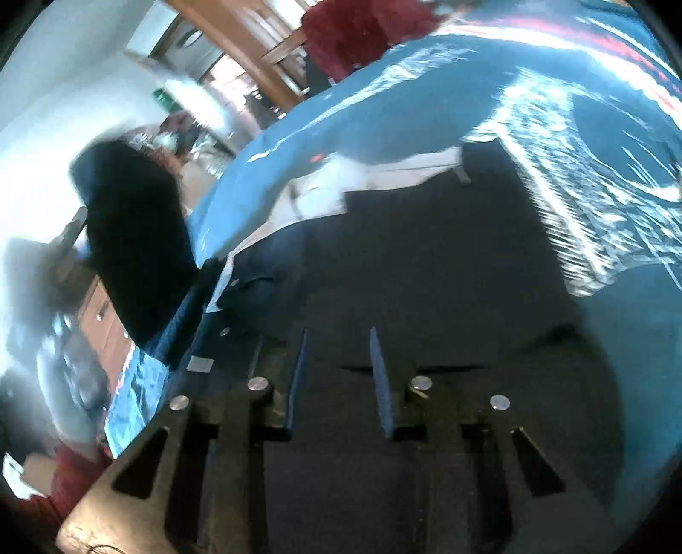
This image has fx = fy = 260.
Distance of pixel <412, 74> from the lens? Answer: about 47.6cm
Looking at this photo, what's the depth of pixel <545, 381>? Answer: about 10.6cm
i need the depth for pixel <275, 315> Answer: about 26.3cm
What depth would a depth sensor at the camera report for pixel <278, 198>? Answer: about 46.2cm
Give me the difference in range between pixel <117, 329> and pixel <231, 246>, the first being farther. Answer: about 51.6cm
What's the distance to pixel <452, 270> from the camera position? Answer: about 18.0cm
Compute the norm of the vector from pixel <452, 270> to pixel <278, 198>. Answer: about 36.8cm
